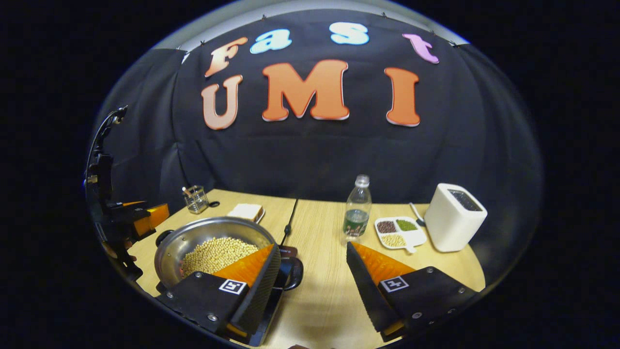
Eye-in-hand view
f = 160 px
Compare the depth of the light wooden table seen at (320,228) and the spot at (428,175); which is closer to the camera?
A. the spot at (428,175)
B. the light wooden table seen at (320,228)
B
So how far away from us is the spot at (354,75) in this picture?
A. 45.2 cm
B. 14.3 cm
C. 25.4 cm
A
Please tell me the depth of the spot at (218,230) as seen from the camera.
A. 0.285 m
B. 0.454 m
A
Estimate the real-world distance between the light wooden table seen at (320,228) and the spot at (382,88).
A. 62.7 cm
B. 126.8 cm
A
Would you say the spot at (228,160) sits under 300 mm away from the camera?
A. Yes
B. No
B
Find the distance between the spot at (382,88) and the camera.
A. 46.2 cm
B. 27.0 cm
A
